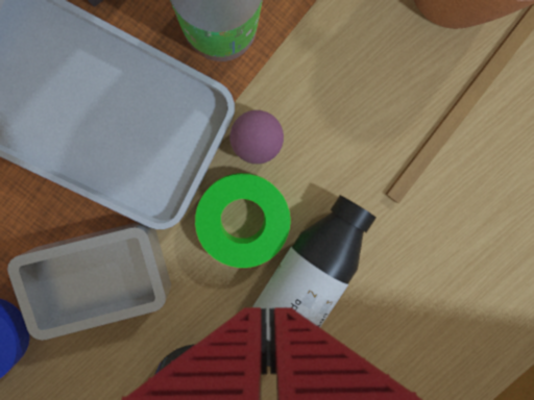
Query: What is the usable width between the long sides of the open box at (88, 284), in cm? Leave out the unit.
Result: 4.6
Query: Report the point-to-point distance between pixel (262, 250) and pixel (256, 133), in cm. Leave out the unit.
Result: 8.3
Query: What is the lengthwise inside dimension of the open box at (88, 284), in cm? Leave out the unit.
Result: 8.0
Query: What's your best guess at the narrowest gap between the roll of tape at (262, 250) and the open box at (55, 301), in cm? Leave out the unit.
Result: 3.0
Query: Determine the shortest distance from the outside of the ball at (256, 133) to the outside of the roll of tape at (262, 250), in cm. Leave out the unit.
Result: 0.8
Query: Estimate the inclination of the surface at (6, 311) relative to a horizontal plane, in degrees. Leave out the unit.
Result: 90
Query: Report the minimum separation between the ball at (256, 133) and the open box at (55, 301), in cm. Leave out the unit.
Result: 8.0
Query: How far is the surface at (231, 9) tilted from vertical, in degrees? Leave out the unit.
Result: 28
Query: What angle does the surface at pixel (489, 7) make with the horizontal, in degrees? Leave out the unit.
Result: 89
